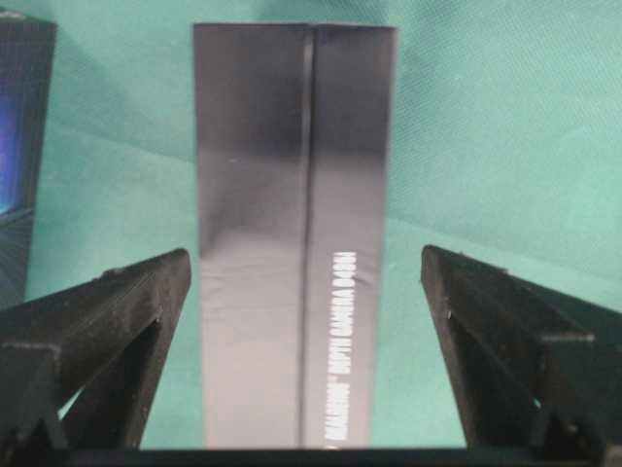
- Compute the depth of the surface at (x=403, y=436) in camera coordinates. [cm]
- 28.5 cm
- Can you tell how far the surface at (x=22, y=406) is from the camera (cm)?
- 8.1 cm
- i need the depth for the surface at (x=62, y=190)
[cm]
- 26.6 cm
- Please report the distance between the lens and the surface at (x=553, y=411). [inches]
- 3.6 in
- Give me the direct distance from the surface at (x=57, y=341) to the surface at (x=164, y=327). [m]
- 0.048 m
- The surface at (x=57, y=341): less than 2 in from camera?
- nope
